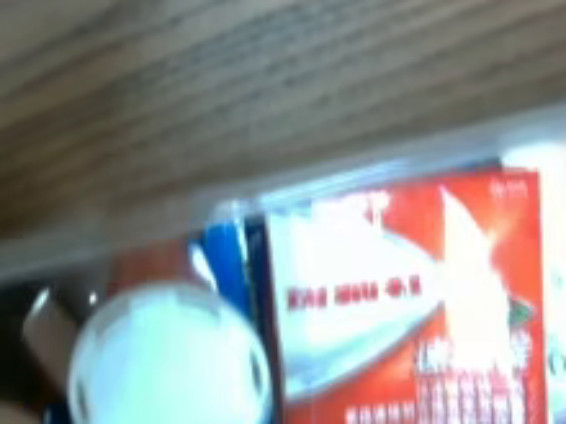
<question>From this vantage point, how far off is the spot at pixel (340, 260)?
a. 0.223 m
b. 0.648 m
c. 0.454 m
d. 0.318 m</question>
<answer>a.</answer>
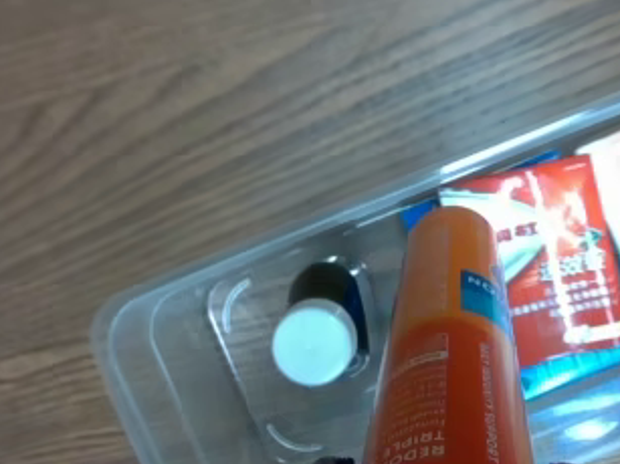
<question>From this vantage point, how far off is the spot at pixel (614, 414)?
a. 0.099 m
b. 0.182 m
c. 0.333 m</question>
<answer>c.</answer>
